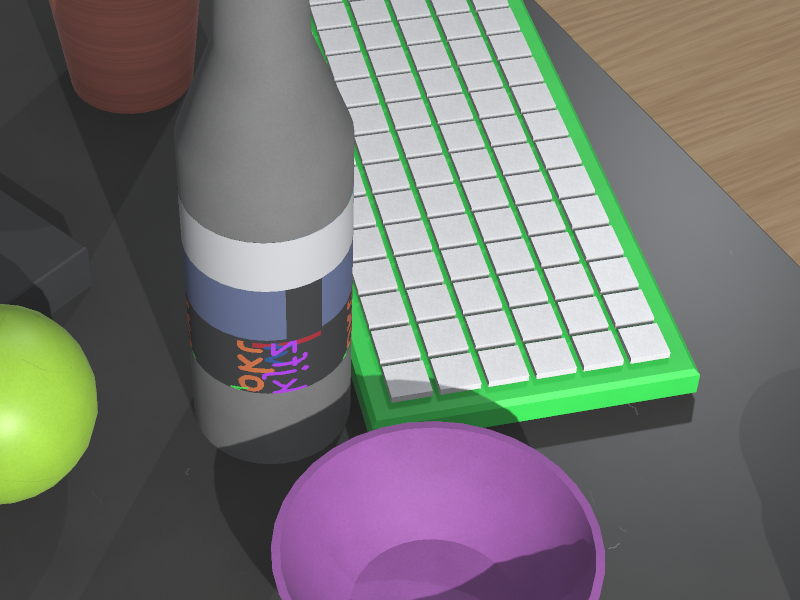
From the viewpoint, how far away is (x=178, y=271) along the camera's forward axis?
0.76 metres

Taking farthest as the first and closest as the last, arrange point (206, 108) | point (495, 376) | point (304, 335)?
1. point (495, 376)
2. point (304, 335)
3. point (206, 108)

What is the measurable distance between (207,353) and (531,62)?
25.3 centimetres

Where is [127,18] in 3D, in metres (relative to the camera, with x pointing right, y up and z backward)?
(-0.116, 0.120, -0.784)

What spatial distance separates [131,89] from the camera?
32.19 inches

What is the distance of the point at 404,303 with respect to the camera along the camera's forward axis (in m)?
0.73

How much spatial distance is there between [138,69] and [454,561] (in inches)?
11.05

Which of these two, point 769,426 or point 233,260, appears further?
point 769,426

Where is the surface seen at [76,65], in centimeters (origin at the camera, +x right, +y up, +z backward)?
(-14.3, 10.4, -81.7)

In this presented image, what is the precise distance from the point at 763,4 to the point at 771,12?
0.051 feet

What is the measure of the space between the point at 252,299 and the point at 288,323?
1.7 centimetres

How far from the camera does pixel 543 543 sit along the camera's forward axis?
0.65 metres

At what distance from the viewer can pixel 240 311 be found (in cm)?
63.3

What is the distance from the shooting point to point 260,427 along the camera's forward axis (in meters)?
0.68

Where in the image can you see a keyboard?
[484, 226]

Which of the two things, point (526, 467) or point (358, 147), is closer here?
point (526, 467)

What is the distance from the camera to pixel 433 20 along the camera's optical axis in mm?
862

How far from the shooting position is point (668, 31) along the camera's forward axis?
1949 mm
